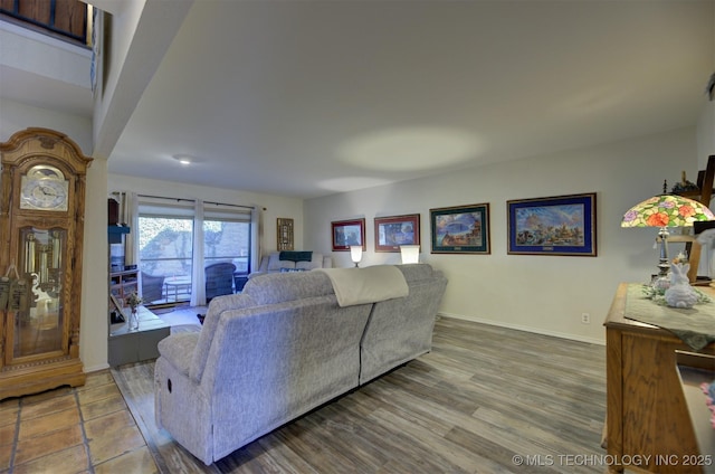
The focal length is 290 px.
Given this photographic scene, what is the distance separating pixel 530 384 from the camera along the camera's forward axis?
2.49m

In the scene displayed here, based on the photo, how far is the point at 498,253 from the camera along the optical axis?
4180mm

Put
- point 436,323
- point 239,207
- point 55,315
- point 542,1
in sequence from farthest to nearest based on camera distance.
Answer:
1. point 239,207
2. point 436,323
3. point 55,315
4. point 542,1

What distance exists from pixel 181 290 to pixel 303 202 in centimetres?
324

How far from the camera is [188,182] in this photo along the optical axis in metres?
5.46

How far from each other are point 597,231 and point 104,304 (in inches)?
206

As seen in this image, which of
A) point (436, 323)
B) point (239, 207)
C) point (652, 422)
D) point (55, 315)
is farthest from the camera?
point (239, 207)

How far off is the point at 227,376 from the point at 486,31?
2.26 meters

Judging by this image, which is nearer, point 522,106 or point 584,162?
point 522,106

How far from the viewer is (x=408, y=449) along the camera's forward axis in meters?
1.71

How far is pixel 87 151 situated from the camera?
272cm

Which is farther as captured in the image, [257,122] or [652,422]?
[257,122]

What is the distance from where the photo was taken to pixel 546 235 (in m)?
3.73

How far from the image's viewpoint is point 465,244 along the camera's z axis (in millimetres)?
4508

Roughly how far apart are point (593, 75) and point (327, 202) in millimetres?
5258

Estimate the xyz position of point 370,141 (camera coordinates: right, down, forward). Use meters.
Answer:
(0.14, -1.06, 3.27)

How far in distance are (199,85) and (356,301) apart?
1.90 metres

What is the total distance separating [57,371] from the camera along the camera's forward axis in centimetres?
235

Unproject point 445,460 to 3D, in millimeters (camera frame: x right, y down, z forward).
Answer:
(484, 1230, 1626)

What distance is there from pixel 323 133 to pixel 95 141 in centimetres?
196

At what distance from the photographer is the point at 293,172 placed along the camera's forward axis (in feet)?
15.3

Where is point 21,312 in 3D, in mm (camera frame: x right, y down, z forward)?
(-2589, 582, 2271)

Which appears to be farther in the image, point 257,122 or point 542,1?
point 257,122
